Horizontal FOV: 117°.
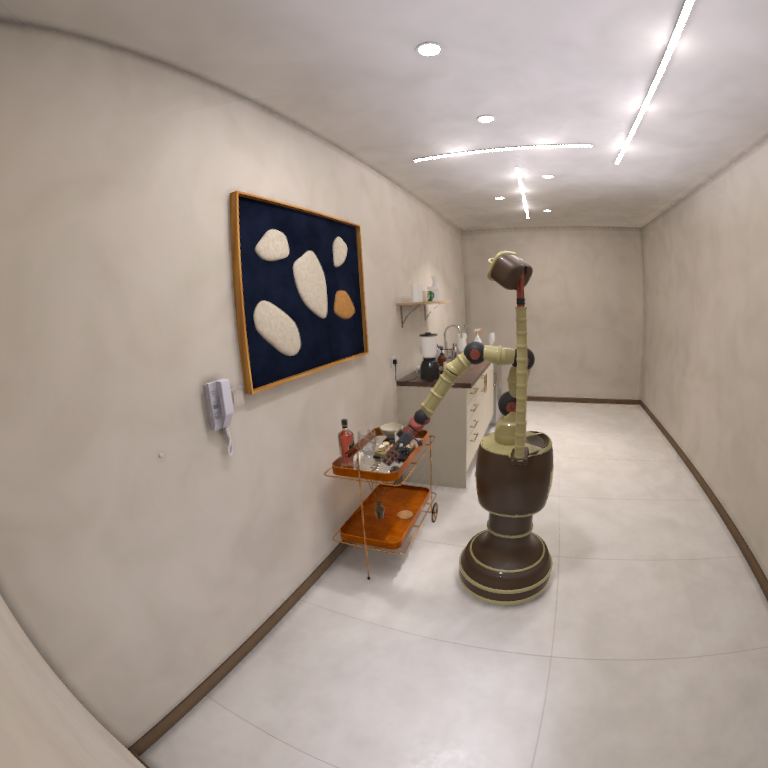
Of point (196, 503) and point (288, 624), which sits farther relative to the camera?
point (288, 624)

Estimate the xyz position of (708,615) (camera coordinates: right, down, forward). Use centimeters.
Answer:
(171.2, 122.2, 118.3)

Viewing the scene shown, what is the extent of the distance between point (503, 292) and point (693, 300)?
113.15 inches

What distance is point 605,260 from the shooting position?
451.3 cm

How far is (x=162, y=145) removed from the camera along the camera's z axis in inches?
39.32

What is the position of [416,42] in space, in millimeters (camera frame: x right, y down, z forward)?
(124, -1307, 1019)

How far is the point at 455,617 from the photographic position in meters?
1.661

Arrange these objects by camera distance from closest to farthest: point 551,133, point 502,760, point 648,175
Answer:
point 502,760
point 551,133
point 648,175

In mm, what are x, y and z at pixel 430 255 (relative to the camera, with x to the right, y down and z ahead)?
(501, -1385, 3881)

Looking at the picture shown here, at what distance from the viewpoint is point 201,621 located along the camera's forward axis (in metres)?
1.221

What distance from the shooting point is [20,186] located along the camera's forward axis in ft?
1.896

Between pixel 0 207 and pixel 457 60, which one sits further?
pixel 457 60

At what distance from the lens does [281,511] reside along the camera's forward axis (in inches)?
69.07

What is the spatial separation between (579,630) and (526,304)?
4565 millimetres

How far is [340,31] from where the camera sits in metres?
0.928

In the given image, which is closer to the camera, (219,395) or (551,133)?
(219,395)

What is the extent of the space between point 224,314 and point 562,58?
1783mm

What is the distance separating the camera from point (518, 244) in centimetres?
498.3

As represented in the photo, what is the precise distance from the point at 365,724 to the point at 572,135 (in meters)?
3.234

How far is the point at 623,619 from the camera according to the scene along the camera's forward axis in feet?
4.560

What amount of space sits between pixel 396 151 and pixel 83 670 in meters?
3.120

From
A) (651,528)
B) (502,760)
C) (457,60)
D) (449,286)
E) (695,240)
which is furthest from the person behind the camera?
(449,286)

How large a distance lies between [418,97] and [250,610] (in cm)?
262.1
